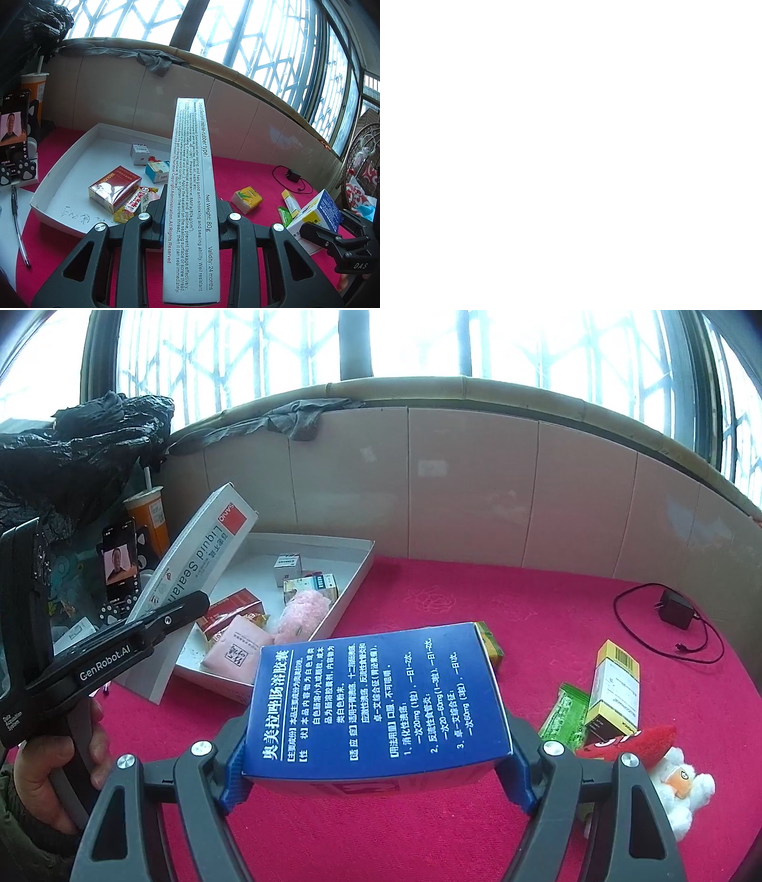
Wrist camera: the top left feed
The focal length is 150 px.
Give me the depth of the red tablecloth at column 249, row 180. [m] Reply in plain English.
Measured from the camera, the red tablecloth at column 249, row 180 is 0.434 metres away.
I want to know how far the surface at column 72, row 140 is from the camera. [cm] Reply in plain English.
The distance between the lens and the surface at column 72, row 140 is 29.5 centimetres.
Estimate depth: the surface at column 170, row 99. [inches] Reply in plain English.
The surface at column 170, row 99 has a depth from the camera of 15.4 inches.
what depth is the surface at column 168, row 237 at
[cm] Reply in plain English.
The surface at column 168, row 237 appears at a camera distance of 6.5 centimetres.
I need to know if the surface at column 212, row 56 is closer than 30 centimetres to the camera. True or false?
false
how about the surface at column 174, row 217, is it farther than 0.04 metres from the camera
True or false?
true
